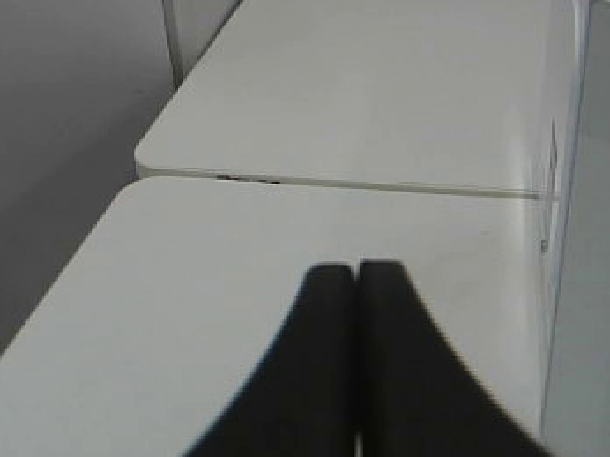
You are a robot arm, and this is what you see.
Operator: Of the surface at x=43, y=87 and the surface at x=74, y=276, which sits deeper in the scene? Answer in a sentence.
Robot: It's the surface at x=43, y=87.
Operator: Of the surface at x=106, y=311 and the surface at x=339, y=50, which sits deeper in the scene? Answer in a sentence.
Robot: It's the surface at x=339, y=50.
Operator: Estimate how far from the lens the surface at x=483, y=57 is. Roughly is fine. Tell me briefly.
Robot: Approximately 78 cm.
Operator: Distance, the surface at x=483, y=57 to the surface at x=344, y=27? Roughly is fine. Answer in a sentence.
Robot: It comes to 15 cm.
